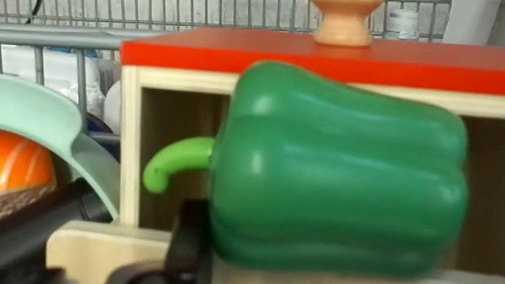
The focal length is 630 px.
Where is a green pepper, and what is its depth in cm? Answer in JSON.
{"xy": [334, 158], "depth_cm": 13.5}
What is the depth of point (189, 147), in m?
0.162
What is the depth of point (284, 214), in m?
0.134
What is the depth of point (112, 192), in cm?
22.9
